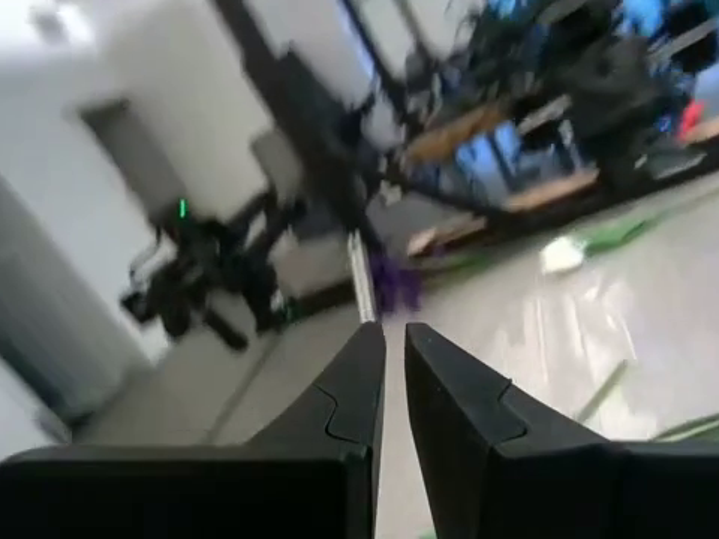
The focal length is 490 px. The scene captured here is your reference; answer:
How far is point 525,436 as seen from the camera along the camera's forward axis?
0.196 ft

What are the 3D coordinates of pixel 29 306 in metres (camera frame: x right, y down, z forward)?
(-2.176, 0.241, 3.161)

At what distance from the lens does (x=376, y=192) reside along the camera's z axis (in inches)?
28.00

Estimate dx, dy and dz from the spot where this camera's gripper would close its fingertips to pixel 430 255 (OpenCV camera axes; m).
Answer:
(0.093, -0.039, 0.598)

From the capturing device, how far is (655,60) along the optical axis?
426mm

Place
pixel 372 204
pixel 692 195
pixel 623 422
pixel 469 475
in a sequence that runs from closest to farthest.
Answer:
pixel 469 475 → pixel 623 422 → pixel 692 195 → pixel 372 204

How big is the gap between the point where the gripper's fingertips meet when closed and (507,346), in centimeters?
40.7

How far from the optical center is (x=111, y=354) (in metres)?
3.405

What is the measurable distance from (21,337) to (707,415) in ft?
12.367

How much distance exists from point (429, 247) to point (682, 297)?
1.160ft

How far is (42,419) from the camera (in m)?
2.946

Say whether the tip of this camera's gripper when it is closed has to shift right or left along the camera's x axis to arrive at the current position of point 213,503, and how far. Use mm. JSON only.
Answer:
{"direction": "left", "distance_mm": 20}

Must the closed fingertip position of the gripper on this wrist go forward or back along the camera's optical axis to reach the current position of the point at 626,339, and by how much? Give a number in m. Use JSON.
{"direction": "forward", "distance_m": 0.306}

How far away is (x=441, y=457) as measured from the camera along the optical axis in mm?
79

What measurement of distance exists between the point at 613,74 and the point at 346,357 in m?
0.451

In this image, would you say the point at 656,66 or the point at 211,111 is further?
the point at 211,111

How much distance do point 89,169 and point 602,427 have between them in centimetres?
379.5

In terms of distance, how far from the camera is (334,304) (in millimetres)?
791

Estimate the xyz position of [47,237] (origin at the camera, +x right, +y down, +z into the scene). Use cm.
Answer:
(-206.3, -21.3, 317.0)

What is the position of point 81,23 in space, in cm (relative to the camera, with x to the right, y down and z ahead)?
(-195.1, -173.0, 335.2)

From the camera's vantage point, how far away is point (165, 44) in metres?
3.188

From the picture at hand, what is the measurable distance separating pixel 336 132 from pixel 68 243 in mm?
3235

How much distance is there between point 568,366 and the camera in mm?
422

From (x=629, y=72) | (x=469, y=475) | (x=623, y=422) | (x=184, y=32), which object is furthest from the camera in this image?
(x=184, y=32)

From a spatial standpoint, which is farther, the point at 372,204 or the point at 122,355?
the point at 122,355

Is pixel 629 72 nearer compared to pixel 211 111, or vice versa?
pixel 629 72

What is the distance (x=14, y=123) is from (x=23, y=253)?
0.850 metres
